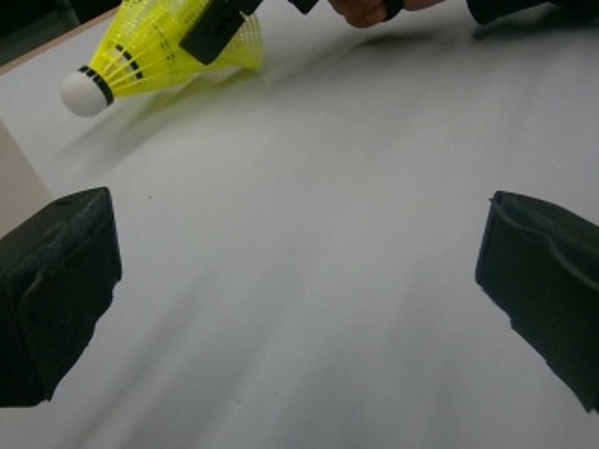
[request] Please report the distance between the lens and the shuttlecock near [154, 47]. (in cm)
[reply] Maybe 25.1 cm.
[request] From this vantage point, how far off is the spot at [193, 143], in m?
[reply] I'd estimate 0.252 m.
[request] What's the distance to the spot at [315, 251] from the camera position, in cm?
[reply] The depth is 17.8 cm.
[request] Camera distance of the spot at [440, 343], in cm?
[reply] The depth is 14.2 cm.
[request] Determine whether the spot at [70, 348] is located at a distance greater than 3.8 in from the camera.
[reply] no
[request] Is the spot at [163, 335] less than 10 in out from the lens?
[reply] yes
